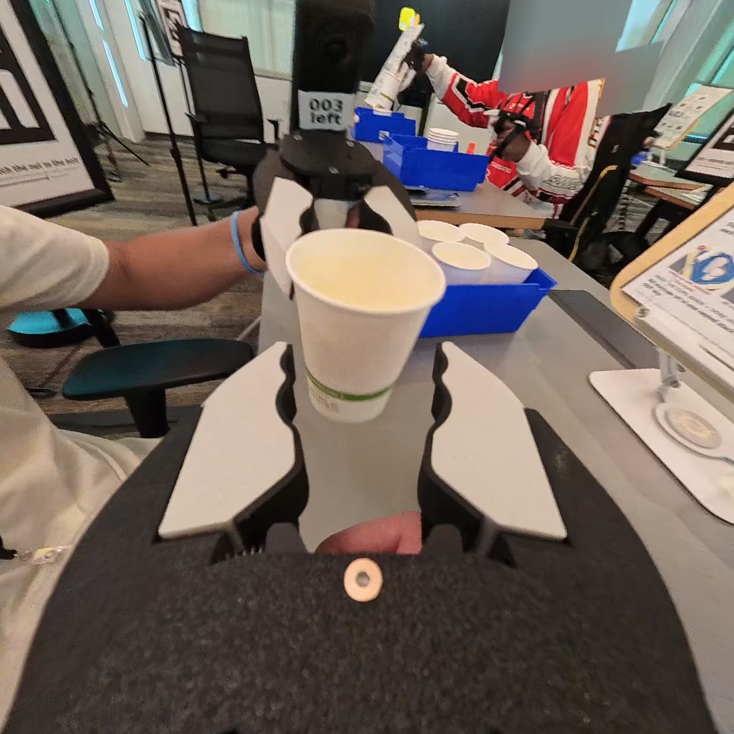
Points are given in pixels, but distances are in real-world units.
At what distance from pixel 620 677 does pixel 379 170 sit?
0.280 meters

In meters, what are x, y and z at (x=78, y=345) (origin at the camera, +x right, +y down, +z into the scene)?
(-1.298, -0.099, 1.388)

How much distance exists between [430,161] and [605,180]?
0.803m

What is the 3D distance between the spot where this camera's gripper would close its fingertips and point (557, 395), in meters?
0.408

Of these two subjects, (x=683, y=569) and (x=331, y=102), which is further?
(x=683, y=569)

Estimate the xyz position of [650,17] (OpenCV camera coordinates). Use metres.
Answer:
(3.649, -4.500, 3.964)

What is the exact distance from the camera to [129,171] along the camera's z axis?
3076 mm

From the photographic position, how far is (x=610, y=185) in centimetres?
121.4

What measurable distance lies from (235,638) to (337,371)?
14.0cm

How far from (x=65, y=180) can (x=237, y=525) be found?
0.705 meters

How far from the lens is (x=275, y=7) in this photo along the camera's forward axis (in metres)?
3.493

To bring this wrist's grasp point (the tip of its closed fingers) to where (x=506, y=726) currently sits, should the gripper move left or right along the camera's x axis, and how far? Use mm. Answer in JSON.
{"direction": "right", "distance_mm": 17}

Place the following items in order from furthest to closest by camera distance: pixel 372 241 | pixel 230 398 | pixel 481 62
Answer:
pixel 481 62, pixel 372 241, pixel 230 398

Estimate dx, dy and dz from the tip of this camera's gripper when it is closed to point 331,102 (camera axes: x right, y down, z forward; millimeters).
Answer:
(-24, -178, 74)

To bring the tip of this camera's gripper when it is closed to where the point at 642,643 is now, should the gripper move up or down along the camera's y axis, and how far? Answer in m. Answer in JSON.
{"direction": "down", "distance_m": 0.051}

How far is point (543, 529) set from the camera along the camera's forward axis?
0.198ft

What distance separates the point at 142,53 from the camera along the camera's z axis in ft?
11.655

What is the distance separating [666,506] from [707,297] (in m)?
0.232

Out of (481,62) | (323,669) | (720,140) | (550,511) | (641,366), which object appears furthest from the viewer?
(481,62)

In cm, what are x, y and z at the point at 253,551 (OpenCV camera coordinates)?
(-2.5, 4.0, 6.7)

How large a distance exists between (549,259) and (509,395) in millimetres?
876

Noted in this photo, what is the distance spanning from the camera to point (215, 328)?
1.548 m

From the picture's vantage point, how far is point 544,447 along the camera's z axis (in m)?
0.078

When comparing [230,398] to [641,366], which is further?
[641,366]

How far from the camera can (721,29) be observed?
3.931 metres

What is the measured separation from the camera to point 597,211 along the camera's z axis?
50.63 inches

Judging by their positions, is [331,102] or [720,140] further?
[720,140]
